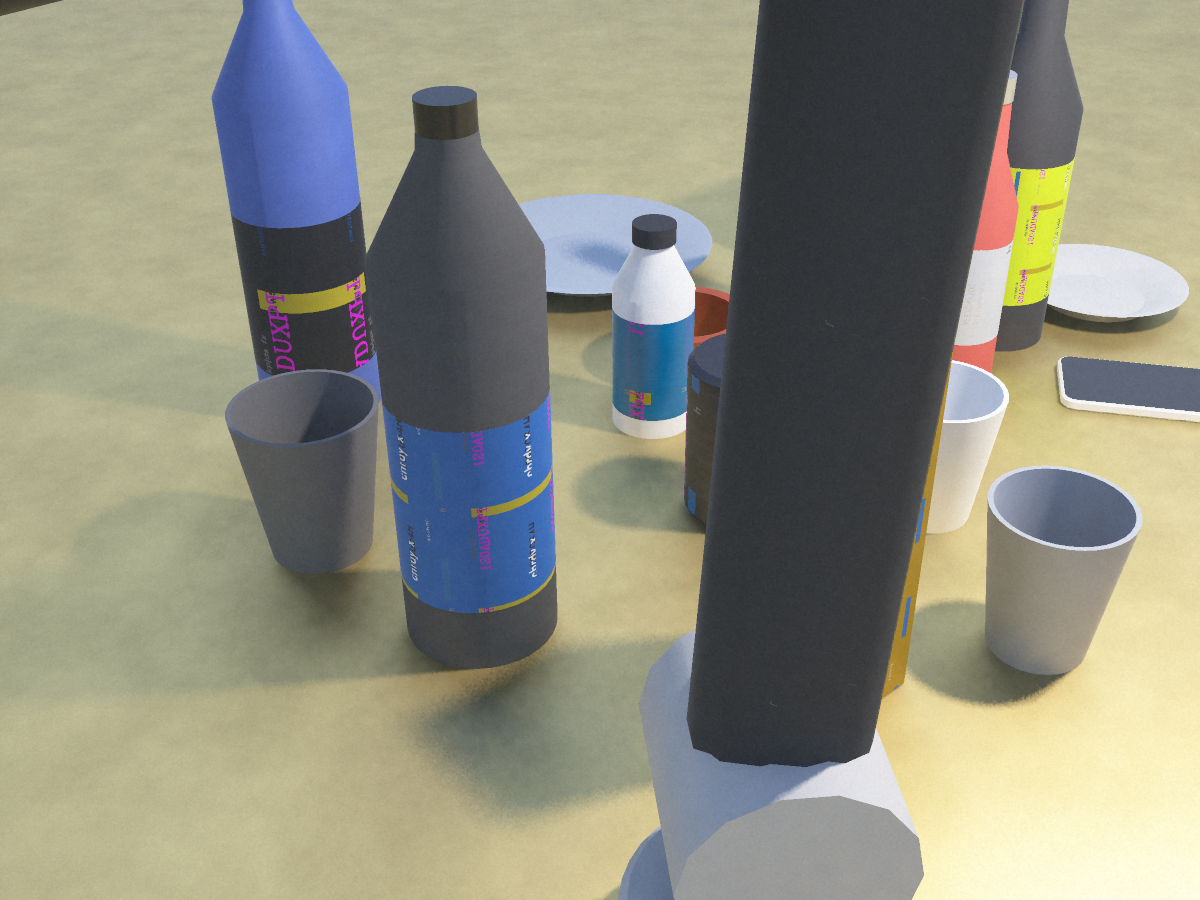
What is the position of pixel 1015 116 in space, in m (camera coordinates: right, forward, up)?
(0.298, 0.962, 0.239)

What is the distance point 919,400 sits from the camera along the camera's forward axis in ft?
1.34

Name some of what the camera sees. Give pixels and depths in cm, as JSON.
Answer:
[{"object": "cup", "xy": [1049, 579], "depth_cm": 69.8}]

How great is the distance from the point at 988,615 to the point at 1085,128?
3.038 ft

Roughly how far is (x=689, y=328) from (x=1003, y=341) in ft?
0.94

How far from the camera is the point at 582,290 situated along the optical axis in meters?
1.15

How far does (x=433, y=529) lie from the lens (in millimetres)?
704

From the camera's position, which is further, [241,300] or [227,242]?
[227,242]

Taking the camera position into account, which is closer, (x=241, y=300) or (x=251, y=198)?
(x=251, y=198)

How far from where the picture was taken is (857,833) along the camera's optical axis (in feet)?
1.58

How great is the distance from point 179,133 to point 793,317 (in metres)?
1.27

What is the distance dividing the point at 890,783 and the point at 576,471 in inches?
17.74

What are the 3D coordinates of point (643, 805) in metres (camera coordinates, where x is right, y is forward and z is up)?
(0.022, 0.665, -0.176)

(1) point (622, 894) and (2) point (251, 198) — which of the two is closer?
(1) point (622, 894)

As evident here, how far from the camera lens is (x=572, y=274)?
1.18m

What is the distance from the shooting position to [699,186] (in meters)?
1.36

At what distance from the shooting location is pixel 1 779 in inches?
26.91

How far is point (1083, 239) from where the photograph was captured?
4.063 ft
